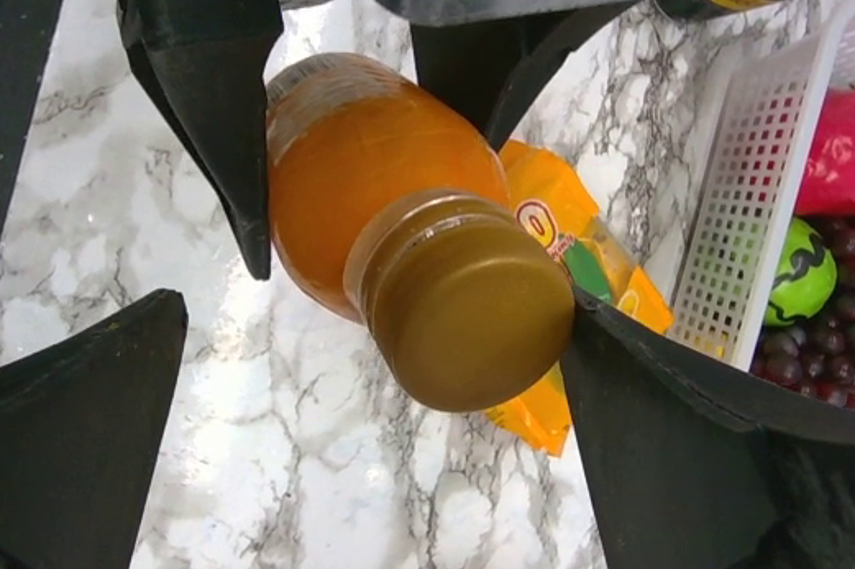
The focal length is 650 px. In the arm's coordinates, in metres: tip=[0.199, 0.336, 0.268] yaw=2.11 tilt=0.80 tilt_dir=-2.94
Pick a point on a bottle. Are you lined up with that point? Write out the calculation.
Bottle: at (396, 230)
Where the gripper would land if it went straight down: (365, 303)
Gap right in the image ≈ 0.002 m
Gap up in the image ≈ 0.019 m
Image right, in the arm's axes = (cos(yaw), sin(yaw)) = (cos(2.11), sin(2.11)) = (-0.513, 0.858)
Image up, in the arm's axes = (-sin(yaw), cos(yaw)) = (-0.858, -0.513)
Move = gap right × image right + gap up × image up = 0.002 × (-0.513, 0.858) + 0.019 × (-0.858, -0.513) = (-0.017, -0.008) m
New position = tip + move = (0.199, 0.336) + (-0.017, -0.008) = (0.182, 0.328) m
Length of the move = √((-0.017)² + (-0.008)²) = 0.019 m
Lined up (within 0.02 m)? 0.019 < 0.02, so yes
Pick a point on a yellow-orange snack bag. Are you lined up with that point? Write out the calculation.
Yellow-orange snack bag: at (557, 210)
Where the gripper would land if it went straight down: (365, 303)
Gap right in the image ≈ 0.168 m
Gap up in the image ≈ -0.005 m (measured in the arm's xy plane; from this camera angle, the point appears above the landing spot)
Image right, in the arm's axes = (cos(yaw), sin(yaw)) = (cos(2.11), sin(2.11)) = (-0.513, 0.858)
Image up, in the arm's axes = (-sin(yaw), cos(yaw)) = (-0.858, -0.513)
Move = gap right × image right + gap up × image up = 0.168 × (-0.513, 0.858) + (-0.005) × (-0.858, -0.513) = (-0.082, 0.147) m
New position = tip + move = (0.199, 0.336) + (-0.082, 0.147) = (0.117, 0.483) m
Length of the move = √((-0.082)² + 0.147²) = 0.168 m
Lined up (within 0.02 m)? 0.168 ≥ 0.02, so no
